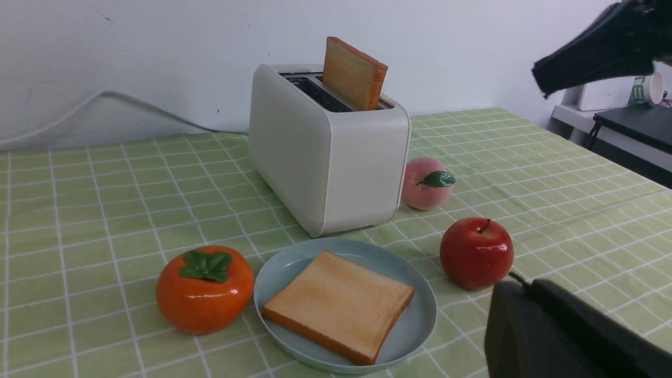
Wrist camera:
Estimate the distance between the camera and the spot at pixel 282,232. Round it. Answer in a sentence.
Relative to the camera, the spot at pixel 282,232 sits at a depth of 58 centimetres.
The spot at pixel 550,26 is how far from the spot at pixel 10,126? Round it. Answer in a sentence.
The spot at pixel 10,126 and the spot at pixel 550,26 sit about 113 centimetres from each other.
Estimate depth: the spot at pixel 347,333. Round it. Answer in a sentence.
The depth of the spot at pixel 347,333 is 43 centimetres.
